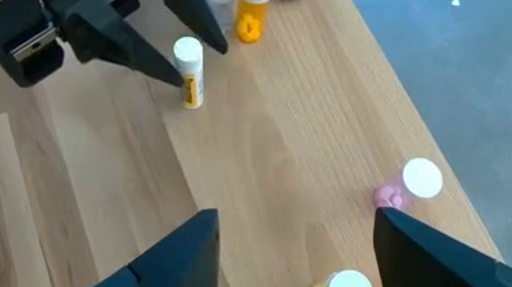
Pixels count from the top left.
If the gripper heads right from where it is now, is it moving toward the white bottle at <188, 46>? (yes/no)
No

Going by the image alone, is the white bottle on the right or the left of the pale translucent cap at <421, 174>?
Left

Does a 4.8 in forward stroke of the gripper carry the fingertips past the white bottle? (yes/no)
No

